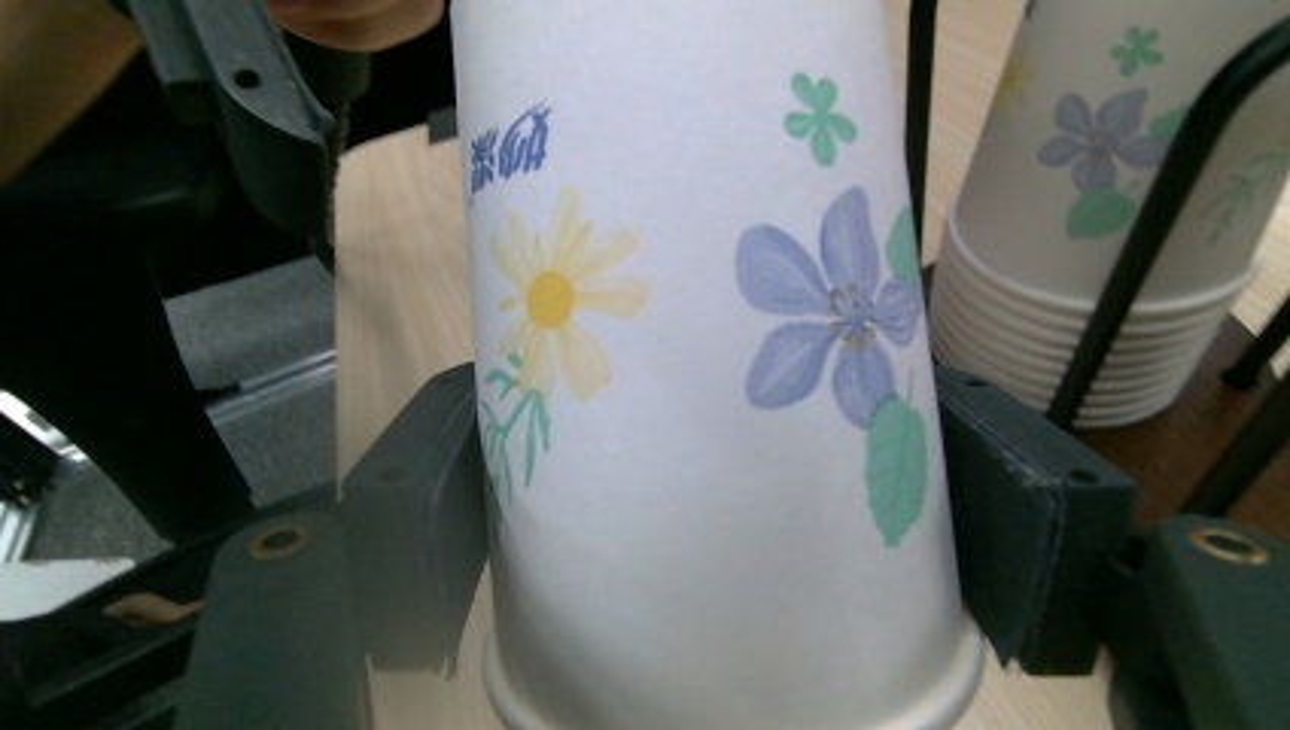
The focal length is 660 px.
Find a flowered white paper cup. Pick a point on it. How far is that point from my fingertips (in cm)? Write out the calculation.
Where the fingertips would meet: pixel (695, 415), depth ≈ 11.2 cm
Flowered white paper cup: pixel (701, 351), depth ≈ 5.5 cm
Forward = object depth - fingertip depth = 5.5 - 11.2 = -5.7 cm
Right of the fingertips ≈ -0.4 cm
Down from the fingertips ≈ -0.9 cm
Total distance = √(forward² + right² + down²) = √((-5.7)² + (-0.4)² + (-0.9)²) = 5.8 cm
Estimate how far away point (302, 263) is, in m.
1.654
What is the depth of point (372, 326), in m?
0.294
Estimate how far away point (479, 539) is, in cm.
7.1
